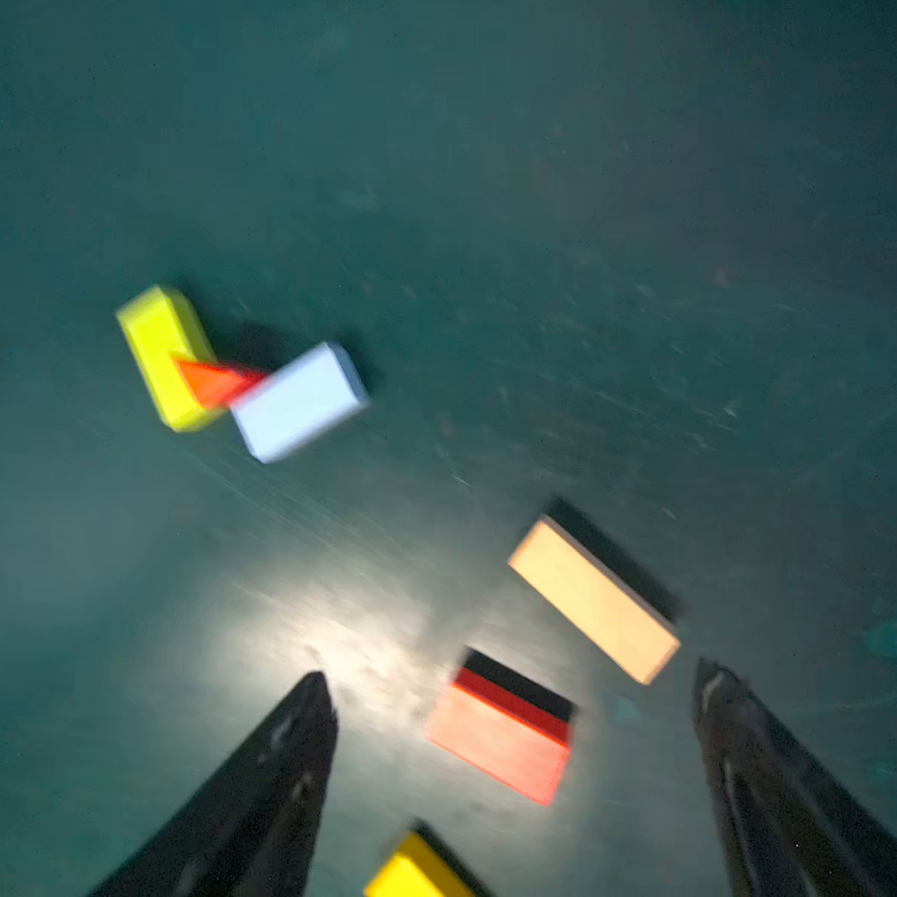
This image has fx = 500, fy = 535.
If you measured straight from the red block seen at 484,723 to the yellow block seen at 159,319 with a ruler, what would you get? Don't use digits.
ten inches
